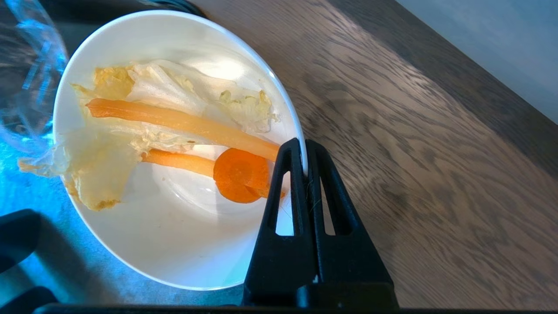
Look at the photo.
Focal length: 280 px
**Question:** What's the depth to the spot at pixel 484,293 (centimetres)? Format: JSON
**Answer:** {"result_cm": 53.2}

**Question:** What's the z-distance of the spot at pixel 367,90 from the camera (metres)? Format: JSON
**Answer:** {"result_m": 0.485}

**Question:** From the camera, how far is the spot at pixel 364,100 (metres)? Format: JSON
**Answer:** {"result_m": 0.492}

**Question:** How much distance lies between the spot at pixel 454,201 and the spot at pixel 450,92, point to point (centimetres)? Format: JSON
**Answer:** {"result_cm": 19.5}

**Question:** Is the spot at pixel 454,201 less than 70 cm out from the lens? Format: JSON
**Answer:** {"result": true}

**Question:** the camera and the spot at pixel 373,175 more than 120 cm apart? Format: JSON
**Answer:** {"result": false}

